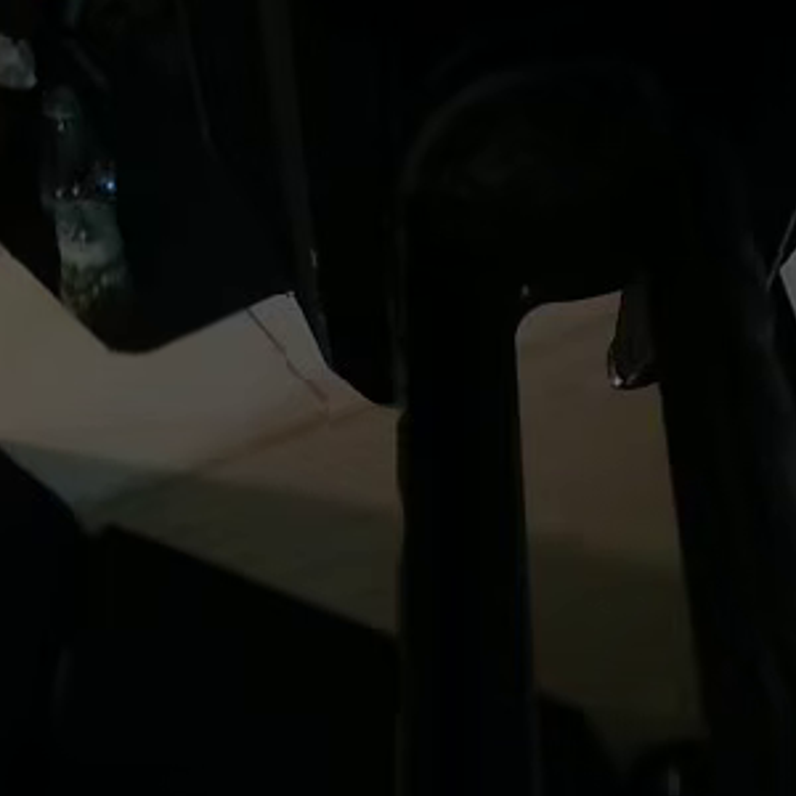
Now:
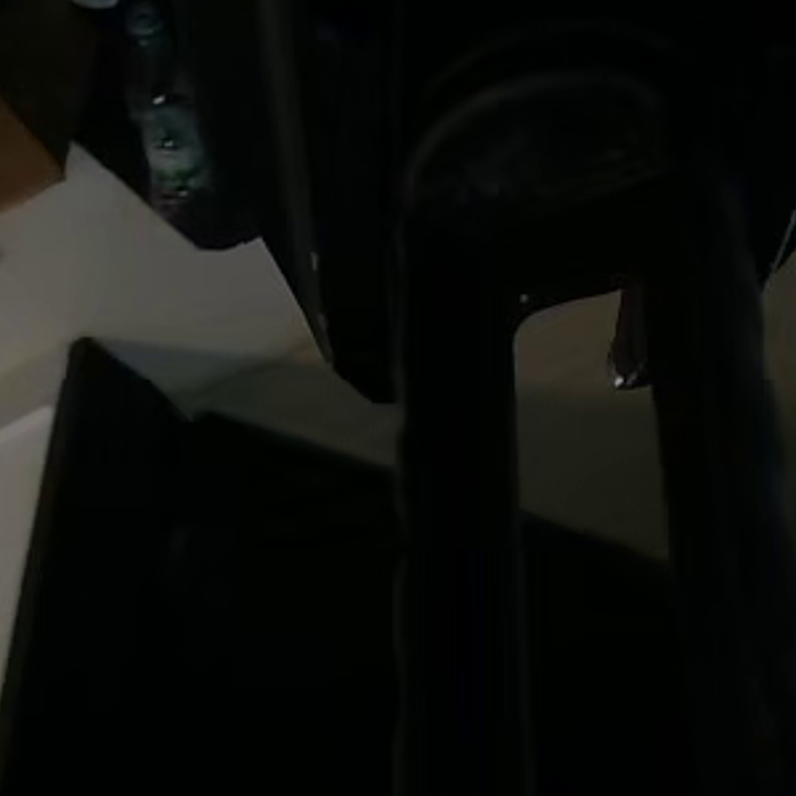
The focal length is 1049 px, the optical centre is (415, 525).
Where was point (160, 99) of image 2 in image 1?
[75, 189]
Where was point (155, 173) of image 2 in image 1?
[66, 267]
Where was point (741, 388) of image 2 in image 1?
on the gripper
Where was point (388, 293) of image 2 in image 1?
on the gripper
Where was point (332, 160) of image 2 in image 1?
on the gripper
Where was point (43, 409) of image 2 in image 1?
out of view
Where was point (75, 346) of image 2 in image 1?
out of view
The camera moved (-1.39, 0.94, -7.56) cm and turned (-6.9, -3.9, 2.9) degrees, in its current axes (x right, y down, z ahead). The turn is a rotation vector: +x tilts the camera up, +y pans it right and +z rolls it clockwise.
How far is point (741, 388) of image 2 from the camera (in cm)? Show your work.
In image 1: it moves with the camera, so can't triangulate
Depth ≈ 6.1 cm
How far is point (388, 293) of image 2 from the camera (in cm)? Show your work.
In image 1: it moves with the camera, so can't triangulate
Depth ≈ 7.2 cm
